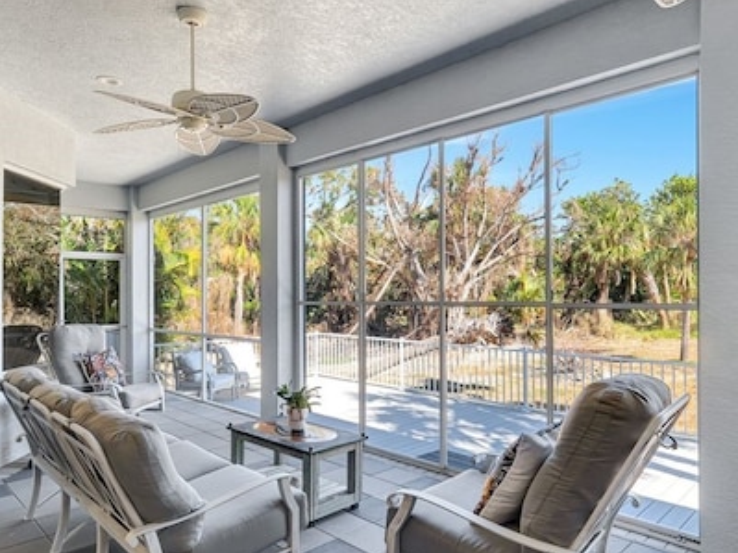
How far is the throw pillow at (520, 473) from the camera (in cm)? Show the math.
Edges: (539, 433), (492, 522)
Physical size ≈ 35.1 cm
Size in pixels = √((539 − 492)² + (522 − 433)²) = 101 px
Focal length ≈ 540 px
Depth = focal length × physical size / size in pixels = 540 × 35.1 / 101 = 187.7 cm
